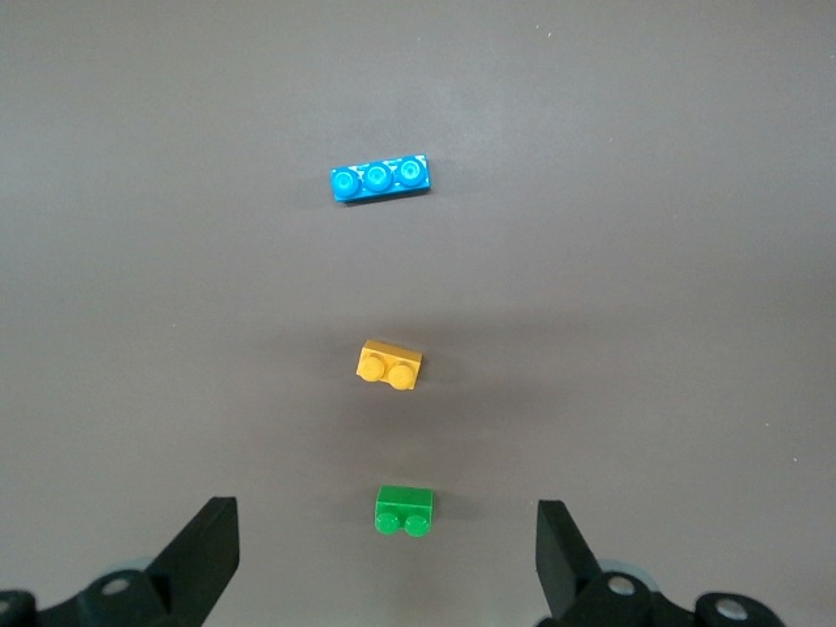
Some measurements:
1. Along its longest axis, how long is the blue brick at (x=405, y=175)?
about 3.6 inches
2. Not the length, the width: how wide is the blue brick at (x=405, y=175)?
about 1.3 inches
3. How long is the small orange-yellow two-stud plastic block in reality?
about 2.4 inches
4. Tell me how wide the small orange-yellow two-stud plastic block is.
about 1.5 inches
